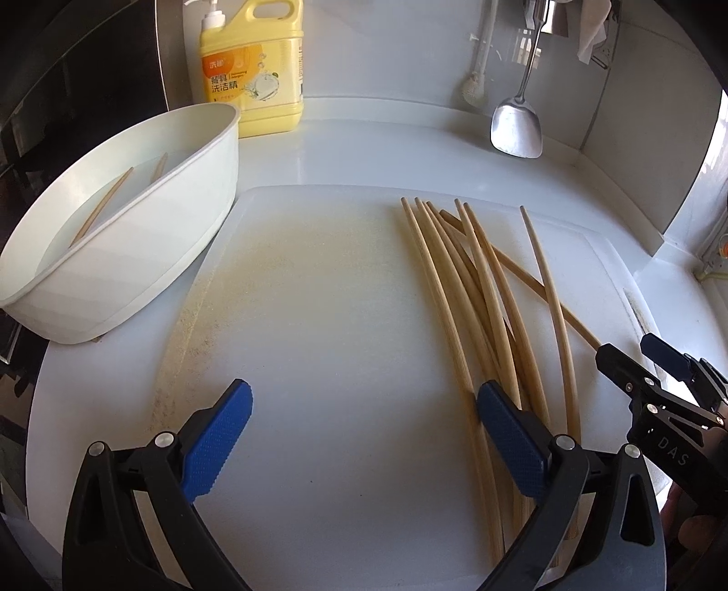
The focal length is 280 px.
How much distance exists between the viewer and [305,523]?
0.08 m

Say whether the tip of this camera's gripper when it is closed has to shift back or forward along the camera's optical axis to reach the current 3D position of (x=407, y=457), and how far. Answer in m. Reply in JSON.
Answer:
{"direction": "back", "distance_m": 0.028}

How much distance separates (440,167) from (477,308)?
20.3cm

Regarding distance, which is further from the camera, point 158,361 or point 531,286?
point 531,286

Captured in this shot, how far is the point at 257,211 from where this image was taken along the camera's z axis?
193 mm

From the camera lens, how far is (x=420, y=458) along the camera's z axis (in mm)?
103

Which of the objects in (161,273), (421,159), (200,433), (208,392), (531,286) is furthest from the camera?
(421,159)

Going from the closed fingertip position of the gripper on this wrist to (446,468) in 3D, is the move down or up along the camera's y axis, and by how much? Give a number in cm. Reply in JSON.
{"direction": "down", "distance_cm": 3.5}

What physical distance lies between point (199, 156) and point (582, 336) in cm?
25.9

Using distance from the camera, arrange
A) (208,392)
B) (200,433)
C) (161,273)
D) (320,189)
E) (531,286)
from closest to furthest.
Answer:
1. (200,433)
2. (208,392)
3. (161,273)
4. (531,286)
5. (320,189)

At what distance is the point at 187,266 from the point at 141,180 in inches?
6.74

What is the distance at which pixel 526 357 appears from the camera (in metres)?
0.13

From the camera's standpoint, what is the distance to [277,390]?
0.12 metres

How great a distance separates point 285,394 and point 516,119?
44.2cm

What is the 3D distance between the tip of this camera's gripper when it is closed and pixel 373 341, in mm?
18

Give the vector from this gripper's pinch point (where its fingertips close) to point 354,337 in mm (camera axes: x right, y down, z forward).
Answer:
(-5, -19, 5)

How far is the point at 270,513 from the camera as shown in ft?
0.28

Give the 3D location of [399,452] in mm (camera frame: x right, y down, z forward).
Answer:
(15, 62, 104)

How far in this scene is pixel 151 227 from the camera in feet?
0.37

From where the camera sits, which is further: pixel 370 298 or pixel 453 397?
pixel 370 298

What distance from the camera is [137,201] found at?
0.309 ft

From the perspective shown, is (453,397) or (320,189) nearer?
(453,397)

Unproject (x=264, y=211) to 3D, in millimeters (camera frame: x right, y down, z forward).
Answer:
(-75, -70, 193)

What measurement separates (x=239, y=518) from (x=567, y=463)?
0.393ft

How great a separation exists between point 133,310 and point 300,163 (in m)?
0.21

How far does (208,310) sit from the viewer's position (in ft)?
0.46

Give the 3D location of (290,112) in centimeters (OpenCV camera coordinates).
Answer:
(-10.0, -25.9, 30.3)
